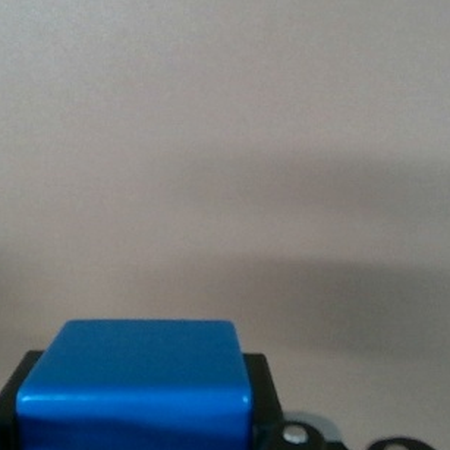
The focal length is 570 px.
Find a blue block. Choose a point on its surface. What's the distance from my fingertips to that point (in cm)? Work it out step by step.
Where the fingertips would meet: pixel (149, 384), depth ≈ 16.4 cm
Blue block: pixel (135, 406), depth ≈ 12.0 cm
Ahead = object depth − fingertip depth = 12.0 − 16.4 = -4.4 cm
Right of the fingertips ≈ 0.0 cm
Down from the fingertips ≈ -1.1 cm
Straight-line distance = √(ahead² + right² + down²) = √((-4.4)² + 0.0² + (-1.1)²) = 4.5 cm
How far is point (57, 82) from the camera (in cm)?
33.3
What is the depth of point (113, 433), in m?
0.12
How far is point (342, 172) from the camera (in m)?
0.33
